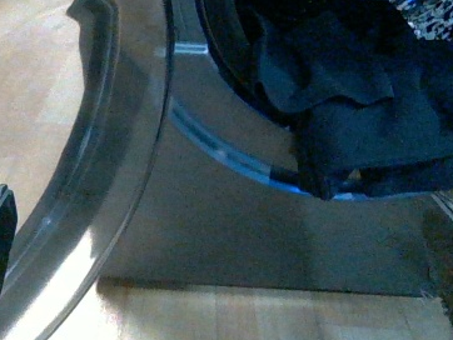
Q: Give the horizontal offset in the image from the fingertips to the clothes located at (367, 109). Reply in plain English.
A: To line the gripper up with the clothes located at (367, 109), it needs to move 0.187m to the right.
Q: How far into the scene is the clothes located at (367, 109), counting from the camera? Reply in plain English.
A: The clothes located at (367, 109) lies at roughly 0.491m from the camera.
